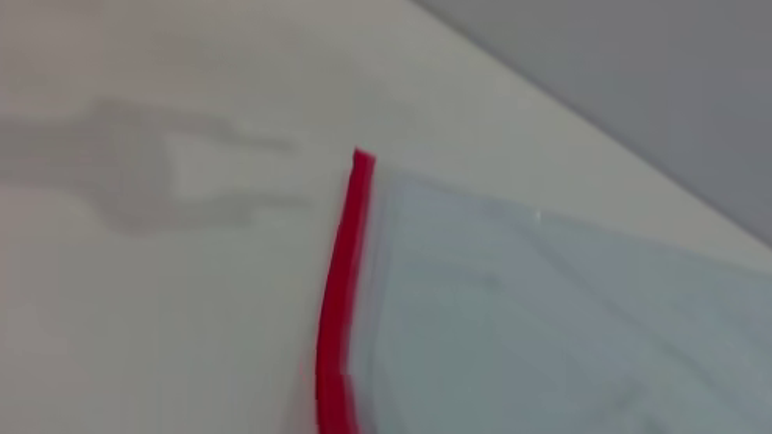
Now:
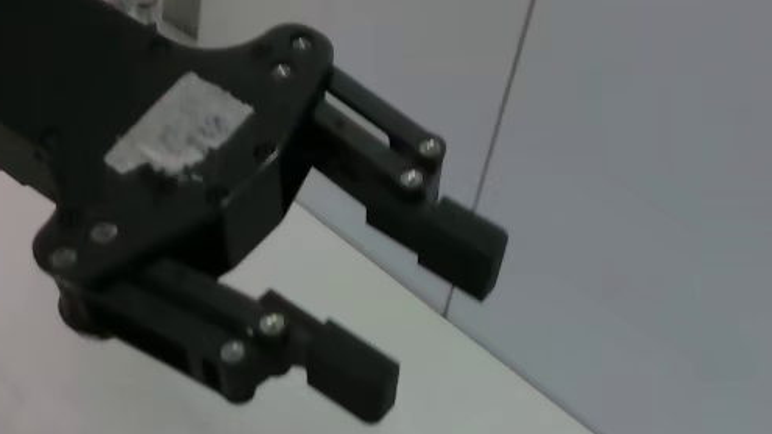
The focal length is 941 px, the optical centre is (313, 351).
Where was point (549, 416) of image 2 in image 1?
[500, 78]
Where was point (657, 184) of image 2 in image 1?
out of view
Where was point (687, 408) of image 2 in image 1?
[657, 47]
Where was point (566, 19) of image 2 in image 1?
out of view
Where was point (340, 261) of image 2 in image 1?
out of view
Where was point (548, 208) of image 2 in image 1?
out of view
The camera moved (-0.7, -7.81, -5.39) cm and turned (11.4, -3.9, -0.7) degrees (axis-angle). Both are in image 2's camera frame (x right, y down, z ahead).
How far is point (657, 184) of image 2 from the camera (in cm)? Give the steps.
In image 1: out of view, so can't triangulate
Estimated depth ≈ 48.2 cm
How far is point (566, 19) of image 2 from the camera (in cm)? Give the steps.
In image 1: out of view, so can't triangulate
Estimated depth ≈ 50.6 cm
